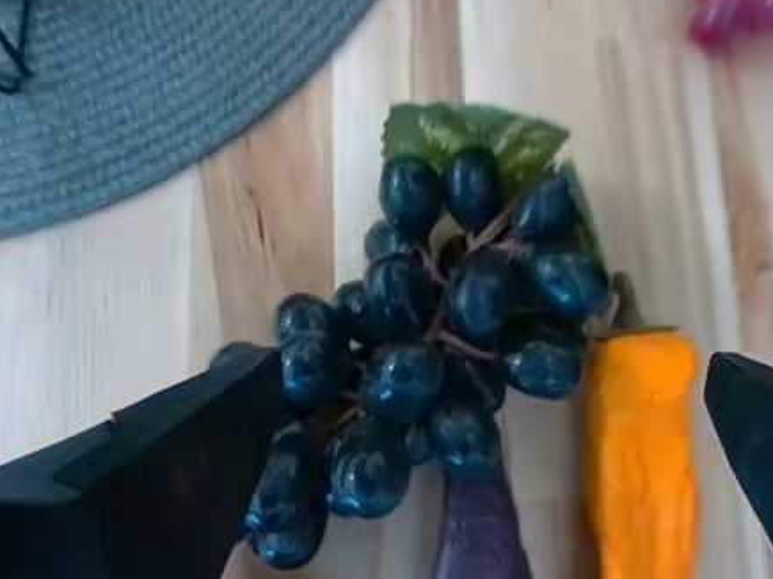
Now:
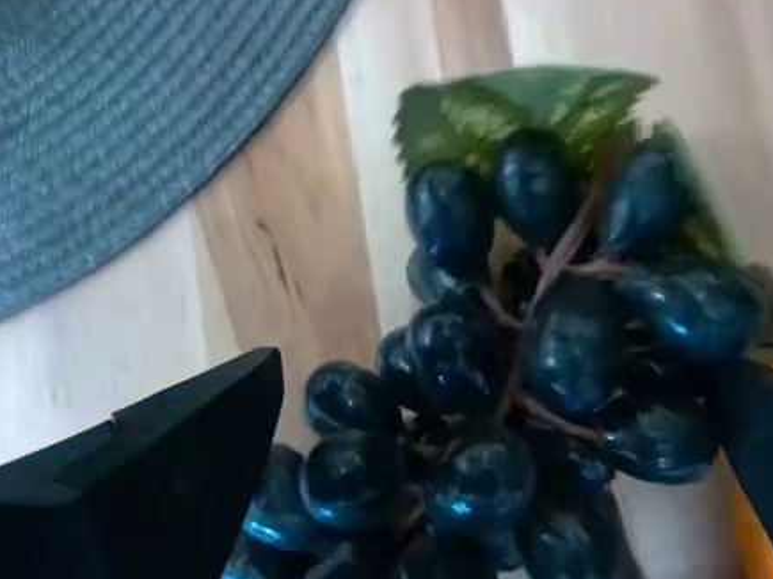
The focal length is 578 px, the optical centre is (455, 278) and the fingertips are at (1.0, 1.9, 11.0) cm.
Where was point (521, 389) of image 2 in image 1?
[442, 328]
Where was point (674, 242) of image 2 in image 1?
[563, 237]
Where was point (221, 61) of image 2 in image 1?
[238, 61]
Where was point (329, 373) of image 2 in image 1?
[298, 300]
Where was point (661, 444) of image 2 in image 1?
[539, 367]
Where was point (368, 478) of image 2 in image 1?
[323, 365]
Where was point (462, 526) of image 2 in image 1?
[386, 406]
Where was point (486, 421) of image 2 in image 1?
[412, 340]
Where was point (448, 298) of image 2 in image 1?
[397, 253]
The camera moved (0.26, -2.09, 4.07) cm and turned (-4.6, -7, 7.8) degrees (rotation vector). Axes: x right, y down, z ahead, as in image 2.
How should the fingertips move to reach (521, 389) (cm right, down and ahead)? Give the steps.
Same point in image 1: (442, 328)
Lens distortion: small
Without the rotation = (442, 328) rotated by (4.6, 7, -7.8) degrees = (516, 278)
Shift in y = 278 - 389 = -111 px
Pixels from centre = 278 - 278 = 0 px
Depth = (focal length * move down - pixels from centre * move ahead) / shift = (578 * (-2.09) - 0 * 4.07) / (-111) = (-1208.02 - 0) / (-111) = -1208.02 / (-111) = 10.9 cm
Right of the camera = (x - centre x) * depth / focal length = (521 - 455) * 10.9 / 578 = 1.2 cm
Down from the camera = (y - centre y) * depth / focal length = (389 - 278) * 10.9 / 578 = 2.1 cm
From the fingertips = (right, down, depth) - fingertips = (1.2, 2.1, 10.9) - (1.0, 1.9, 11.0) = (0.2, 0.2, -0.1) cm
Between the fingers? yes
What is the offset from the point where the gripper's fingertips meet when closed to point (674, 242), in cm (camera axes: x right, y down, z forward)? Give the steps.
Same point in image 1: (563, 237)
Lens distortion: small
Without the rotation = (563, 237) rotated by (4.6, 7, -7.8) degrees = (629, 168)
Shift in y = 168 - 242 = -74 px
Pixels from centre = 168 - 278 = -110 px
Depth = (focal length * move down - pixels from centre * move ahead) / shift = (578 * (-2.09) - (-110) * 4.07) / (-74) = (-1208.02 - (-447.7)) / (-74) = -760.32 / (-74) = 10.3 cm
Right of the camera = (x - centre x) * depth / focal length = (674 - 455) * 10.3 / 578 = 3.9 cm
Down from the camera = (y - centre y) * depth / focal length = (242 - 278) * 10.3 / 578 = -0.6 cm
From the fingertips = (right, down, depth) - fingertips = (3.9, -0.6, 10.3) - (1.0, 1.9, 11.0) = (2.9, -2.5, -0.7) cm
Between the fingers? no
